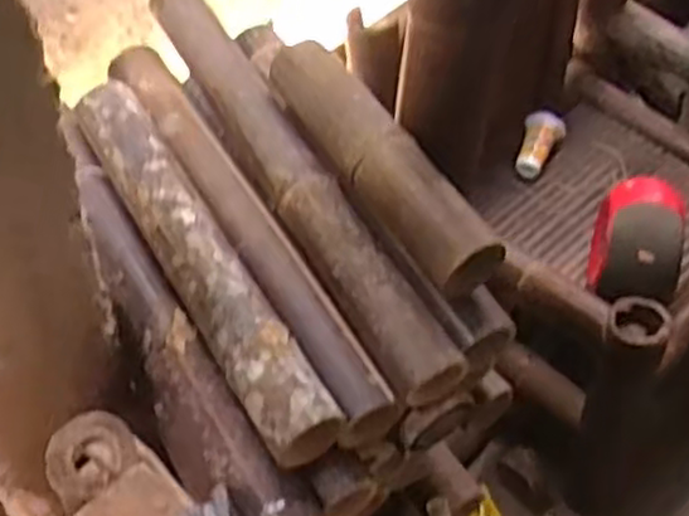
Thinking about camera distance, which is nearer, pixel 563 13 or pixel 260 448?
pixel 260 448

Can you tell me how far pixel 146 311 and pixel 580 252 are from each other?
0.859 meters

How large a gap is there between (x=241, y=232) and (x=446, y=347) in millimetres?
242

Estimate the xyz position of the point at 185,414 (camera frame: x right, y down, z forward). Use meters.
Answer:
(-0.140, 0.138, 0.787)

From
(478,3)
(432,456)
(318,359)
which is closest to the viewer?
(318,359)

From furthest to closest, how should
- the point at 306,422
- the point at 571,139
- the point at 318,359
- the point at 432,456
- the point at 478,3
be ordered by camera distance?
1. the point at 571,139
2. the point at 478,3
3. the point at 432,456
4. the point at 318,359
5. the point at 306,422

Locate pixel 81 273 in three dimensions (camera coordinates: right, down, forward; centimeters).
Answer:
(-22.0, 1.3, 74.7)

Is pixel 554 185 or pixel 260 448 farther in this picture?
pixel 554 185

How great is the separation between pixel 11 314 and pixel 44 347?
0.206ft

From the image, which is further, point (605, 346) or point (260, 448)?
point (605, 346)

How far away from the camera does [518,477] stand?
1.493m

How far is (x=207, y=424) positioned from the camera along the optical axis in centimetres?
77.2

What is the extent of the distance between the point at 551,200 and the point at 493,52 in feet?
0.893

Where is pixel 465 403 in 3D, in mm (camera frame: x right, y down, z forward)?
(111, 134, 825)

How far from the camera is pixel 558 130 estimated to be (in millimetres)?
1557

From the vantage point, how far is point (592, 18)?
5.261 feet

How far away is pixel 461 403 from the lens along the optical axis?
0.825 metres

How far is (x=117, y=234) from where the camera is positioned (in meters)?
0.872

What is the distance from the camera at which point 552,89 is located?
5.169 ft

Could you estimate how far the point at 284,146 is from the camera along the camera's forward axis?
0.904m

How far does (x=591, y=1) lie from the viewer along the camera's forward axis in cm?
158.1

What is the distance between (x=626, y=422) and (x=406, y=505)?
0.350 m

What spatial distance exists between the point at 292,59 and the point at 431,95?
63.9 cm
